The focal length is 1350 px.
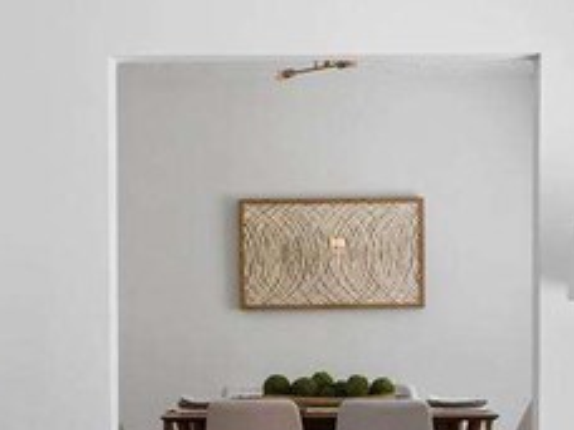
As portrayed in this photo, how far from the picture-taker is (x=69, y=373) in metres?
4.53

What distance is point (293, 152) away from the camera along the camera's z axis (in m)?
7.56

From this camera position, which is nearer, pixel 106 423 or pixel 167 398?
pixel 106 423

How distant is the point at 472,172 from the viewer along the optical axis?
24.6 ft

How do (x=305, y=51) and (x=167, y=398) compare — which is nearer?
(x=305, y=51)

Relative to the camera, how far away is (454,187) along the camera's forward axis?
24.6 feet

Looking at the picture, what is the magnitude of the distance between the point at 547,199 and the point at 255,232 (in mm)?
3198

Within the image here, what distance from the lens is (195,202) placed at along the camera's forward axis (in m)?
7.60

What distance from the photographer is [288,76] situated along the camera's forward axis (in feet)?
22.7

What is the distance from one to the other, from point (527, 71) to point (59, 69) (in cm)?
351

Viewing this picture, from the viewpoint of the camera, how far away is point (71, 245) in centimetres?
455

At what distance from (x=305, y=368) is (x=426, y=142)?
143 cm

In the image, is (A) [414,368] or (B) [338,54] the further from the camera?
(A) [414,368]

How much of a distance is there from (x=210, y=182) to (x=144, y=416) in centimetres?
136

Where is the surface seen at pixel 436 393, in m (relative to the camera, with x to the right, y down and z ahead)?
(0.83, 0.99, 7.44)

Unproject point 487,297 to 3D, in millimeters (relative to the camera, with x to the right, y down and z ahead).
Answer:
(1116, 463, 7481)

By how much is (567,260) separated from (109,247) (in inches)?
60.5

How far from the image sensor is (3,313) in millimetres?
4546

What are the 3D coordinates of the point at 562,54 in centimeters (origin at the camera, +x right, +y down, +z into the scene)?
(92, -54, 455)

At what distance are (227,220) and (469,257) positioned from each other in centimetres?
137

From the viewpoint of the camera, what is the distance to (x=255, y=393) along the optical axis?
7234 millimetres
